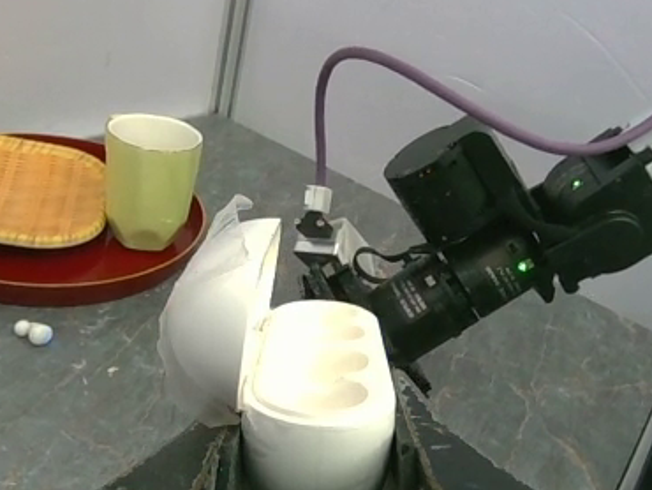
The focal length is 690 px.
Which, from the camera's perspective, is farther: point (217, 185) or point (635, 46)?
point (217, 185)

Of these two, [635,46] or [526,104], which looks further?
[526,104]

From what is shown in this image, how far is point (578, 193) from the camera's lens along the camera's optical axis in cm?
41.2

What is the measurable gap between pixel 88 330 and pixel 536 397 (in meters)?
0.391

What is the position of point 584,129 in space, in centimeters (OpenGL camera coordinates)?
(29.7, 13.2, -80.3)

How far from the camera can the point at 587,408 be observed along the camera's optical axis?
0.616 metres

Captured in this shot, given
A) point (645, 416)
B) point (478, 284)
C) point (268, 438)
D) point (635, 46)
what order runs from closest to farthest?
point (268, 438)
point (478, 284)
point (645, 416)
point (635, 46)

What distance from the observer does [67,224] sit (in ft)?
2.107

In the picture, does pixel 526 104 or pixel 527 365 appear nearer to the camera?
pixel 527 365

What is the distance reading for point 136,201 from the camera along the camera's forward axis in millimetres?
624

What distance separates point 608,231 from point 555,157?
1.449 ft

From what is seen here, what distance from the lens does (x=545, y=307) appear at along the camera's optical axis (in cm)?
76.0

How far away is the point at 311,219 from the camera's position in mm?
510

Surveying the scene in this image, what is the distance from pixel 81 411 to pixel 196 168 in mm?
254

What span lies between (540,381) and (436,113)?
39.8cm

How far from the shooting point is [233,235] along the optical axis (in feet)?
0.445

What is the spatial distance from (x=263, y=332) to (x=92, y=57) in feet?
2.724

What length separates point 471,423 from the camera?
558 mm

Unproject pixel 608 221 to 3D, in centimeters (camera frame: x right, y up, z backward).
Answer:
(16.3, 1.3, -39.7)

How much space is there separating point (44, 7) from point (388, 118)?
43.4 centimetres

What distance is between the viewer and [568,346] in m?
0.702

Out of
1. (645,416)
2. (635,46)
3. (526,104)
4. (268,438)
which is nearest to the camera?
(268,438)

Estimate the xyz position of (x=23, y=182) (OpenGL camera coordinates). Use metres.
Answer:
(-0.301, 0.062, -0.693)
